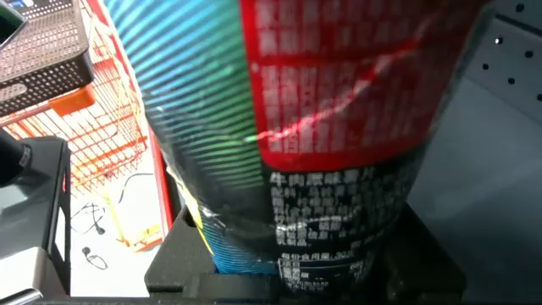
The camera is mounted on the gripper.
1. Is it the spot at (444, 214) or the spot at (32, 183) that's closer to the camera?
the spot at (444, 214)
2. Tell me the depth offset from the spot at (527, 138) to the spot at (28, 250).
10.5 centimeters
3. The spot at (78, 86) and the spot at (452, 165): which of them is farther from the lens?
the spot at (78, 86)
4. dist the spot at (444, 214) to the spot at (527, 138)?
10.0 centimeters
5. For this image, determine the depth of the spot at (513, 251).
17.2 centimeters
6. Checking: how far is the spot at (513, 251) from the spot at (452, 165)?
7.1 centimeters
